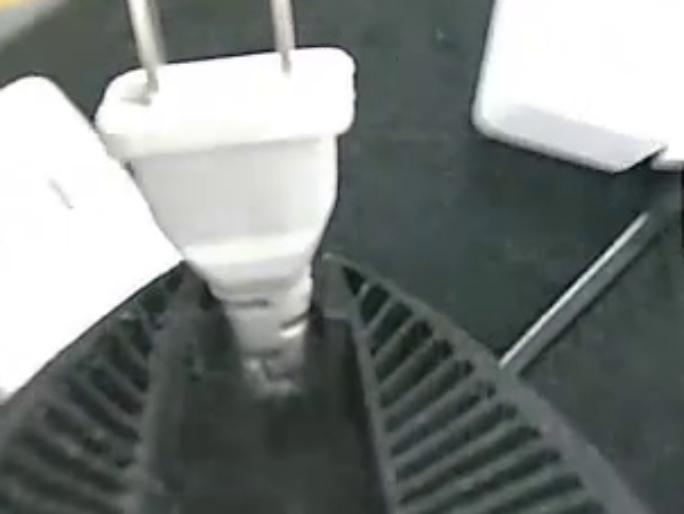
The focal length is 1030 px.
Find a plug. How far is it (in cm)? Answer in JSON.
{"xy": [227, 136], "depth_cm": 10.8}
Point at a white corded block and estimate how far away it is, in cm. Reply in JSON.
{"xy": [26, 236], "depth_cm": 13.5}
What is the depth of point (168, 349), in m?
0.109
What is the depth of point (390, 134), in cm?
17.2
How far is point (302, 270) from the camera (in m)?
0.118
